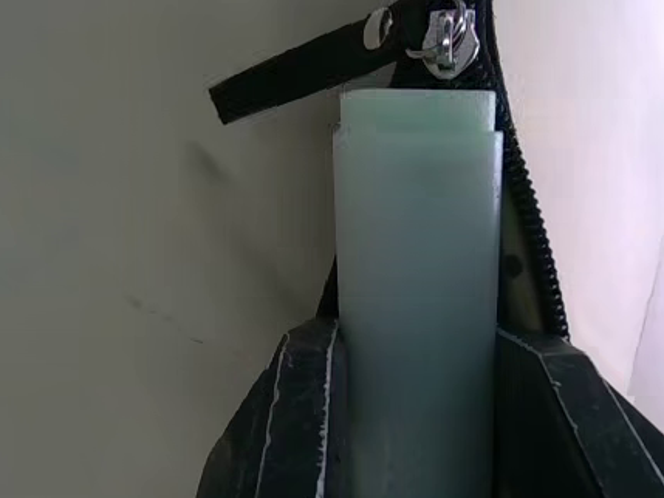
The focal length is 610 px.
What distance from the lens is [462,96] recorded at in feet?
0.27

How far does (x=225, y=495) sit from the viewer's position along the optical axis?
2.36 inches

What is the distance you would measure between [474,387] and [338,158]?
3.8 cm

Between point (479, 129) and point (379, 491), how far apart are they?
0.175 ft

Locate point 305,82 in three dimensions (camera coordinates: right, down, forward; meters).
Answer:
(-0.004, -0.028, 0.105)

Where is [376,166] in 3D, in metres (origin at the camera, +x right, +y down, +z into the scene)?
(0.006, -0.011, 0.084)

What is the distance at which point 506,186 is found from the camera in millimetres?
98

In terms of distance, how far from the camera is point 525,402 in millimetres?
77

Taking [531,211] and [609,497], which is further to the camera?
[531,211]

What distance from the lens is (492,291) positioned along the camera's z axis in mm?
88

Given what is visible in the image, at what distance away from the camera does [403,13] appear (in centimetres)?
9.1

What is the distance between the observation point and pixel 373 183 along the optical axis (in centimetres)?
8.5

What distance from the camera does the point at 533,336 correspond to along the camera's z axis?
0.09 meters

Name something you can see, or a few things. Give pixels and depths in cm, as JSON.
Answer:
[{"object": "pale green highlighter", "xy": [417, 336], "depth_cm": 8.4}]

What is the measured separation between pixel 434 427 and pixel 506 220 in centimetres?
3.5

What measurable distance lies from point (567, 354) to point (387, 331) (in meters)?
0.02

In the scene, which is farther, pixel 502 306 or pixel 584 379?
pixel 502 306
